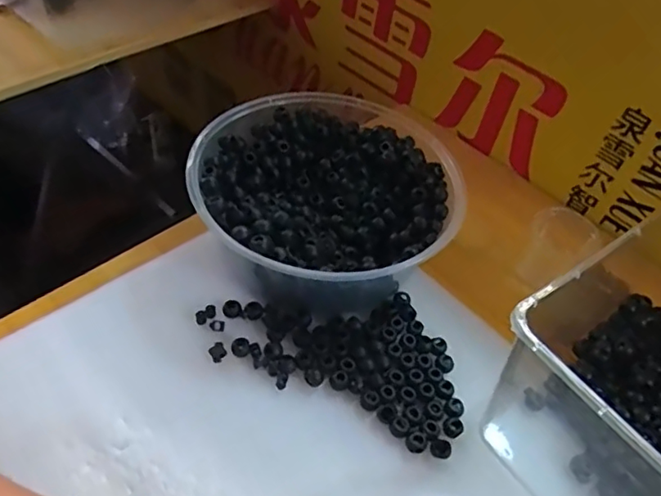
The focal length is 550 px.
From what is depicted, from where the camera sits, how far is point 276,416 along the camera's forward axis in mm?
436

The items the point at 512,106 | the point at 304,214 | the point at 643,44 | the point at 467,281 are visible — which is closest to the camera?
the point at 304,214

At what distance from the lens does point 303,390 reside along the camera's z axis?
45.2cm

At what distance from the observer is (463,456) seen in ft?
1.402

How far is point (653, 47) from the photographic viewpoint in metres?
0.904

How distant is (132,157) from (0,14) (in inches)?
39.50

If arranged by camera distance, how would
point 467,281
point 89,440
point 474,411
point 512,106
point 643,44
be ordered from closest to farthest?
point 89,440 < point 474,411 < point 467,281 < point 512,106 < point 643,44

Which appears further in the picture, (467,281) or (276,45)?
(276,45)

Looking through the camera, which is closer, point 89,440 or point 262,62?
point 89,440

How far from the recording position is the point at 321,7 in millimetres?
832

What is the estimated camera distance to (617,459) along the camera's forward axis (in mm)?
431

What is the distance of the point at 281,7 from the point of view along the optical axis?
35.82 inches

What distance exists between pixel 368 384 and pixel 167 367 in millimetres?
166

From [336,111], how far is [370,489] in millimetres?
374

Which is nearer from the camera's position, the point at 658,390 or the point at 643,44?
the point at 658,390

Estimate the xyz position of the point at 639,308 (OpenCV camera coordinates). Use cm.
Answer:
(30.9, 6.1, 54.8)

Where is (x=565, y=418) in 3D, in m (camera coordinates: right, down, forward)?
(0.195, 0.142, 0.455)

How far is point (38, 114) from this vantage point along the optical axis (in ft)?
3.304

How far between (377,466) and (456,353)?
127mm

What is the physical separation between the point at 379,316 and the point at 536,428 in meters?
0.159

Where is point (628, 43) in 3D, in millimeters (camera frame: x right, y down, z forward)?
(500, -342, 920)

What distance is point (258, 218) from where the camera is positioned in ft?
1.494

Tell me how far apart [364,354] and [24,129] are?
876 millimetres
